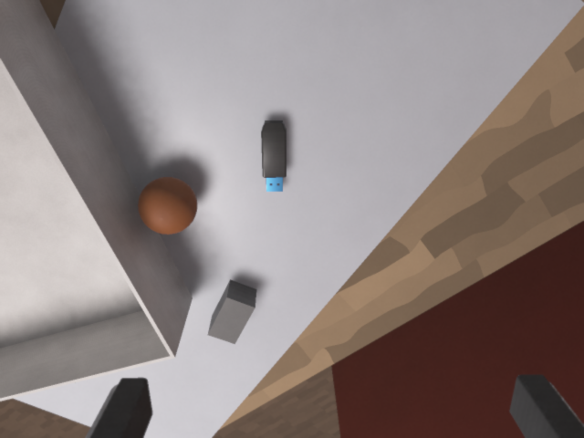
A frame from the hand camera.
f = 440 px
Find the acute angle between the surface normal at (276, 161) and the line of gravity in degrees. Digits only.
0

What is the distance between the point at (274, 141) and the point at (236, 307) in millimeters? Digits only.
133

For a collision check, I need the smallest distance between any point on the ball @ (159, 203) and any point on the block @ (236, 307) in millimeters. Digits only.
65

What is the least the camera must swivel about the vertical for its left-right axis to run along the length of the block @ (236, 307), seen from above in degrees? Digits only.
64

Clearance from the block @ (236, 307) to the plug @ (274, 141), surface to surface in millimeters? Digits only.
87

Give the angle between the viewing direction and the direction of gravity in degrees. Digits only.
28

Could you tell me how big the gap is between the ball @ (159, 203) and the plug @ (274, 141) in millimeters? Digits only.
48

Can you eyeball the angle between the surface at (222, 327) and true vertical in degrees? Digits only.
90

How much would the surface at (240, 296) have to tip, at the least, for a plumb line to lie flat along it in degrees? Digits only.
0

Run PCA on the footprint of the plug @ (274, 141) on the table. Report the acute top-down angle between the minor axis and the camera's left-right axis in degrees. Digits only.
2

